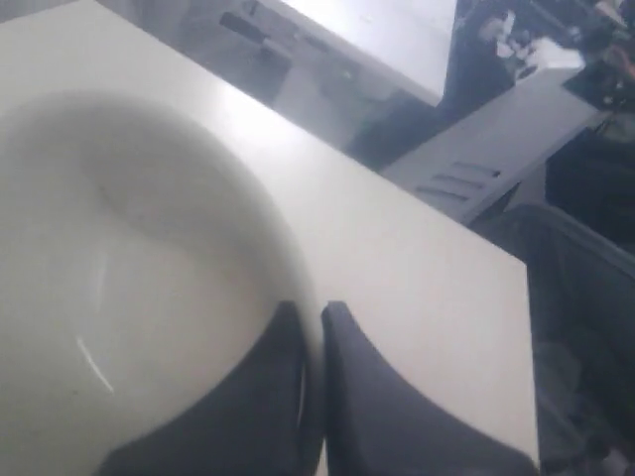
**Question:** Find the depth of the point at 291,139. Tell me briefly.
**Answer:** About 647 millimeters.

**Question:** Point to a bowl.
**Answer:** 150,297

